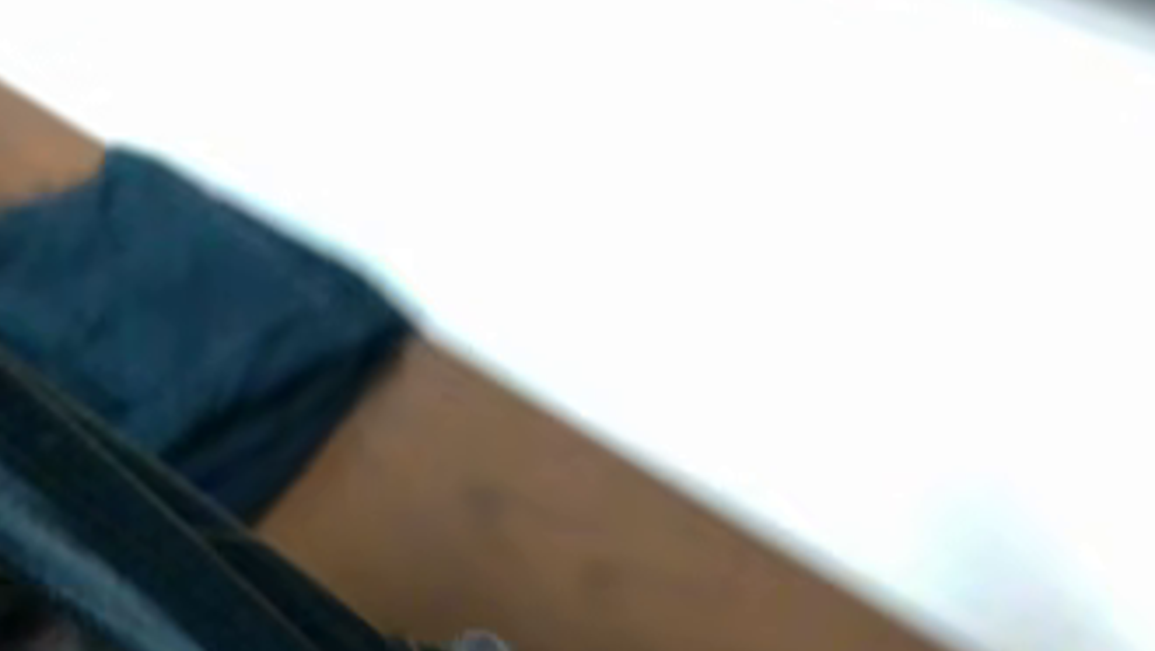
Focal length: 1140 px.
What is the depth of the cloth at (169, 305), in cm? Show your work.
True size ≈ 26.3 cm
Edge pixels: (25, 203), (334, 422)
Size in pixels = √((334 − 25)² + (422 − 203)²) = 379 px
Distance from the camera = focal length × true size / size in pixels = 1140 × 26.3 / 379 = 79.1 cm
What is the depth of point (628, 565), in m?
0.712
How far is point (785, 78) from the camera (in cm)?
57.7
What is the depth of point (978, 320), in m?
0.570
